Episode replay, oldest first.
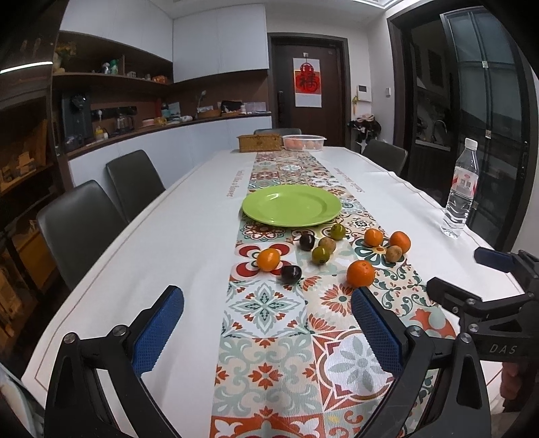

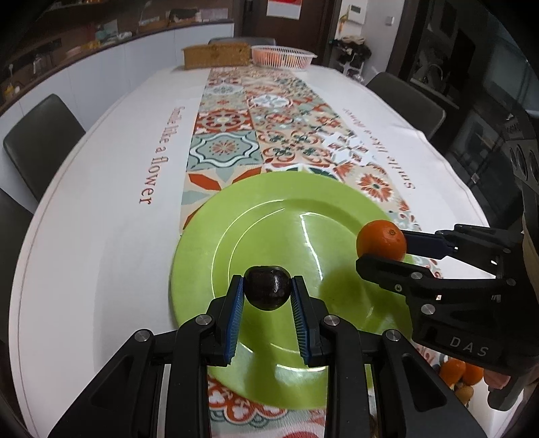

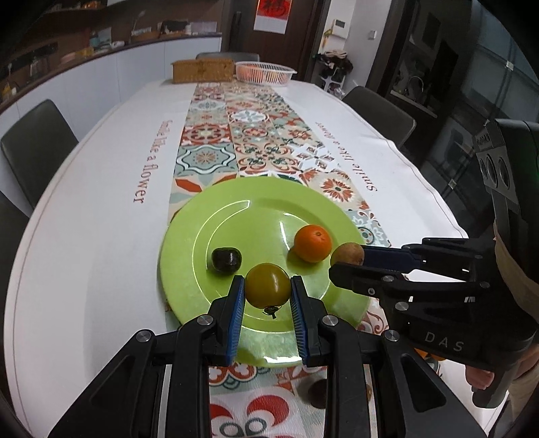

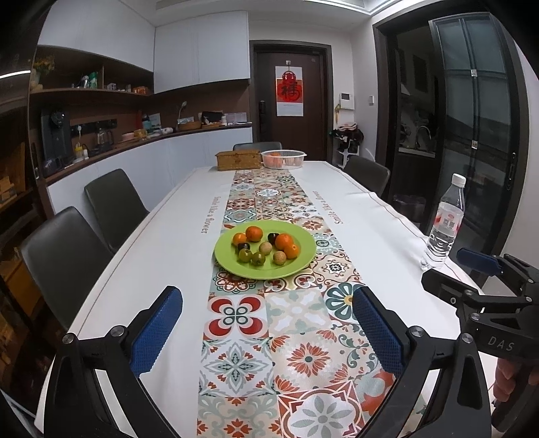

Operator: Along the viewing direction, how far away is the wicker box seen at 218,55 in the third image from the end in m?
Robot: 0.551
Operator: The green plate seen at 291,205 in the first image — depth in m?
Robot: 0.473
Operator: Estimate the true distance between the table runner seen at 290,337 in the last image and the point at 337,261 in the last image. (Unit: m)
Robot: 0.206
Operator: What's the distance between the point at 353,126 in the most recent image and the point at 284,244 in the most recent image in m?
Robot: 2.212
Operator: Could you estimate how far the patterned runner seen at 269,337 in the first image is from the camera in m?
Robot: 0.202
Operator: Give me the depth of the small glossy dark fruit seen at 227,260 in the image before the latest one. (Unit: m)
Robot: 0.180
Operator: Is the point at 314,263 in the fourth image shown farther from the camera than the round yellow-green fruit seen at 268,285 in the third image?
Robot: Yes.
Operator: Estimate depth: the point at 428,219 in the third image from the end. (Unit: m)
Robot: 0.234
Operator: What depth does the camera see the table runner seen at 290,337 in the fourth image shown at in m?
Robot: 0.271
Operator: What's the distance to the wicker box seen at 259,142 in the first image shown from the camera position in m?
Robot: 1.130
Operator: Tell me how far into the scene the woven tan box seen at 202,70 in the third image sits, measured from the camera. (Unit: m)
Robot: 0.615
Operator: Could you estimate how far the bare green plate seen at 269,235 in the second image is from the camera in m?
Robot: 0.188
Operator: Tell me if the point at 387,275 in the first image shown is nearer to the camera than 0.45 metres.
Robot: Yes.
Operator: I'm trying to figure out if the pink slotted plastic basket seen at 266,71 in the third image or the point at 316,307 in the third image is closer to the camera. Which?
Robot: point at 316,307 in the third image
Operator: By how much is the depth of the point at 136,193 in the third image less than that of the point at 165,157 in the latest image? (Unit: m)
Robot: 1.527
